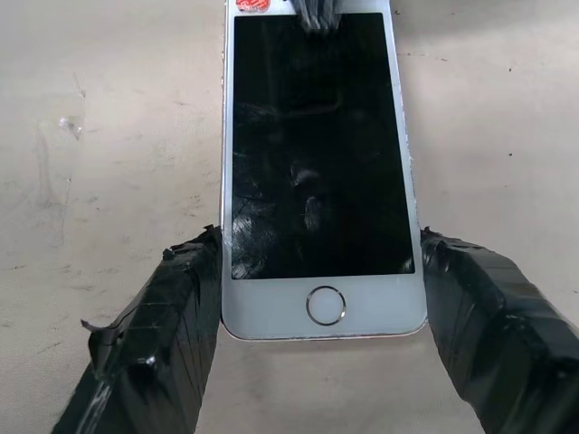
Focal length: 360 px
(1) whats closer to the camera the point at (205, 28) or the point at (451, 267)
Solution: The point at (451, 267).
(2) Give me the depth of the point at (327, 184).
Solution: 10.2 cm.
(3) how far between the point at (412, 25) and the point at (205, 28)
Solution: 7.8 cm.
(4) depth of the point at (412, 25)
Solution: 13.4 cm.
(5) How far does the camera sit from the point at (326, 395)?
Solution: 10.2 cm.
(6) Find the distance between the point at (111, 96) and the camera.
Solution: 12.9 cm.
